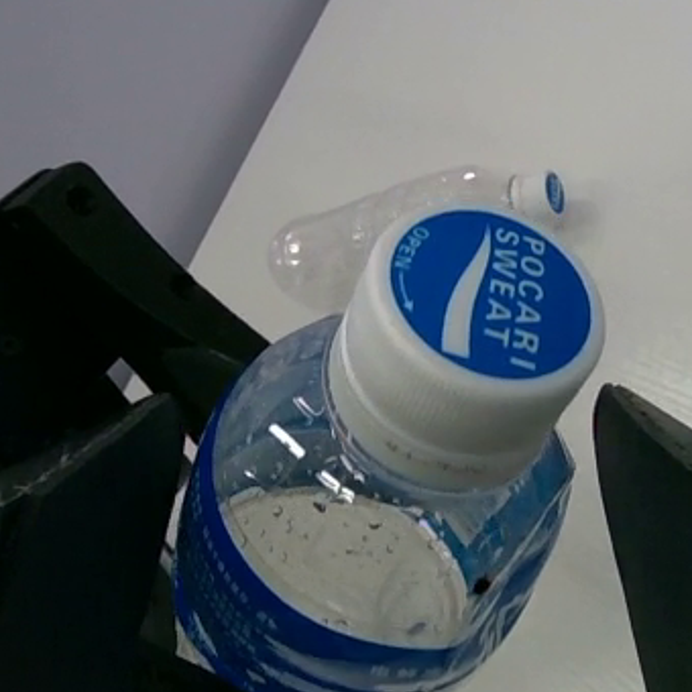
<question>Is the fingertip distance to the bottle at (377, 497) shorter than 7 centimeters?
(a) No
(b) Yes</question>
<answer>b</answer>
<question>What lateral offset separates the blue label at (489, 290) from the gripper's fingertips?</question>
<answer>1.4 centimeters to the right</answer>
